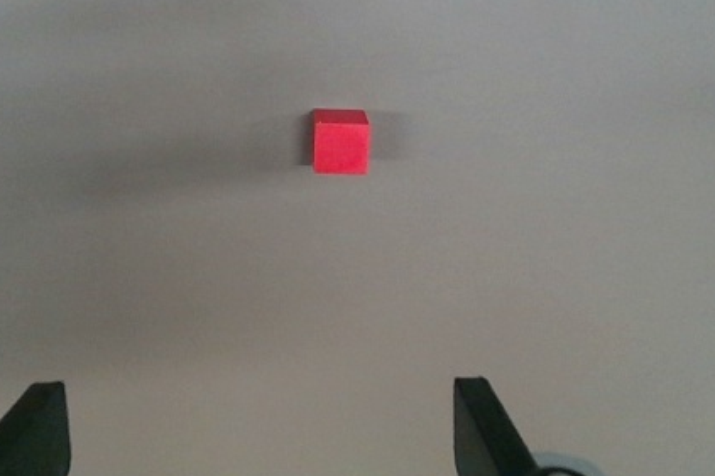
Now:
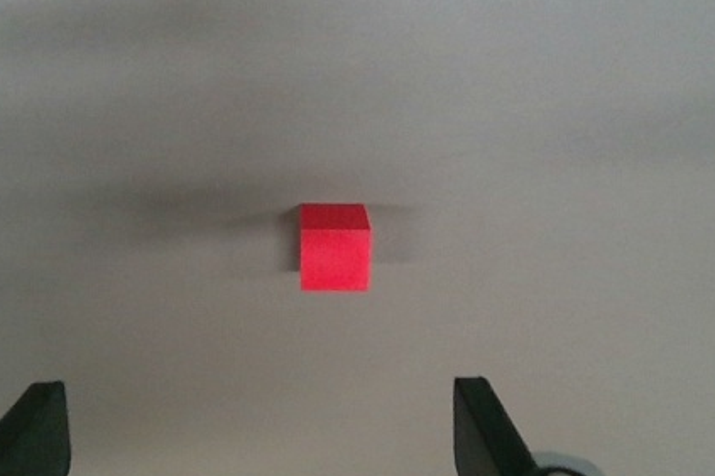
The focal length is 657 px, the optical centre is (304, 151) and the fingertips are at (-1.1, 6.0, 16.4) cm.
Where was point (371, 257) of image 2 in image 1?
[369, 145]
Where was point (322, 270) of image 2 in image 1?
[330, 156]
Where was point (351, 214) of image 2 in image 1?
[354, 115]
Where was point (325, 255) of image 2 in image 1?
[332, 143]
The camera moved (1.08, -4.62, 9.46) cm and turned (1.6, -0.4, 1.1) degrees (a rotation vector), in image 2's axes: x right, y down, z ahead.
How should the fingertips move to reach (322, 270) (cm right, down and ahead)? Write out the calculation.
Match in image 1: (330, 156)
Lens distortion: small
Without the rotation = (330, 156) rotated by (-1.6, 0.4, -1.1) degrees = (335, 174)
Disparity in y = 174 − 270 = -96 px
Pixels from centre = 174 − 151 = 23 px
Depth = (focal length × move down − pixels from centre × move ahead) / disparity = (657 × (-4.62) − 23 × 9.46) / (-96) = (-3035.34 − 217.58) / (-96) = -3252.92 / (-96) = 33.9 cm
Right of the camera = (x − centre x) × depth / focal length = (322 − 304) × 33.9 / 657 = 0.9 cm
Down from the camera = (y − centre y) × depth / focal length = (270 − 151) × 33.9 / 657 = 6.1 cm
Offset = (right, down, depth) − fingertips = (0.9, 6.1, 33.9) − (-1.1, 6.0, 16.4) = (2.0, 0.1, 17.5) cm
Between the fingers? no
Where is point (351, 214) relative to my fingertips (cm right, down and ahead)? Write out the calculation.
Match in image 1: (354, 115)
Lens distortion: small
Without the rotation = (354, 115) rotated by (-1.6, 0.4, -1.1) degrees = (358, 132)
Disparity in y = 132 − 214 = -82 px
Pixels from centre = 132 − 151 = -19 px
Depth = (focal length × move down − pixels from centre × move ahead) / disparity = (657 × (-4.62) − (-19) × 9.46) / (-82) = (-3035.34 − (-179.74)) / (-82) = -2855.6 / (-82) = 34.8 cm
Right of the camera = (x − centre x) × depth / focal length = (351 − 304) × 34.8 / 657 = 2.5 cm
Down from the camera = (y − centre y) × depth / focal length = (214 − 151) × 34.8 / 657 = 3.3 cm
Offset = (right, down, depth) − fingertips = (2.5, 3.3, 34.8) − (-1.1, 6.0, 16.4) = (3.6, -2.7, 18.4) cm
Between the fingers? no
